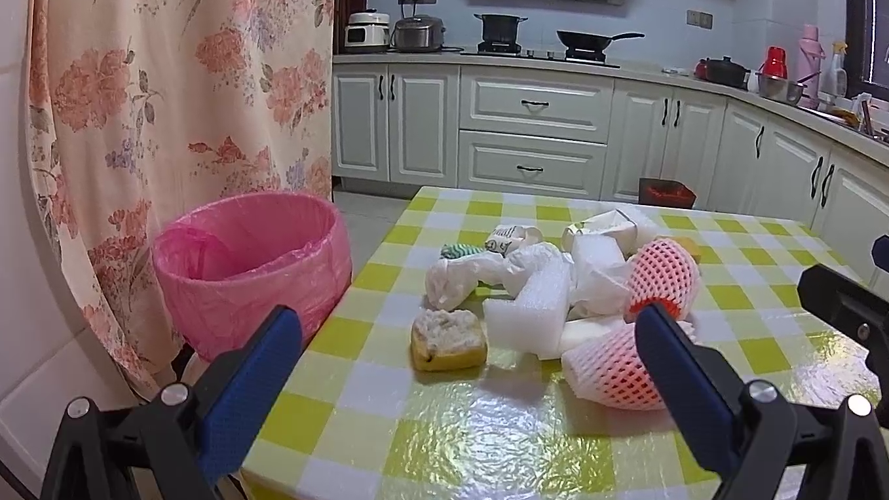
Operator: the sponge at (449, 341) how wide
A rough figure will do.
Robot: Around 7 cm across.
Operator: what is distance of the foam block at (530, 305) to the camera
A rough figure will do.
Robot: About 33 cm from the camera.
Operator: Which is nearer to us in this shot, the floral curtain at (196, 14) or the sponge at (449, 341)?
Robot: The sponge is closer.
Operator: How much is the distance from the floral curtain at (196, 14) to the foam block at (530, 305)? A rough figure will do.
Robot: Roughly 59 cm.
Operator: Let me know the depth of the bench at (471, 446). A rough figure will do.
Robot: Close to 27 cm.
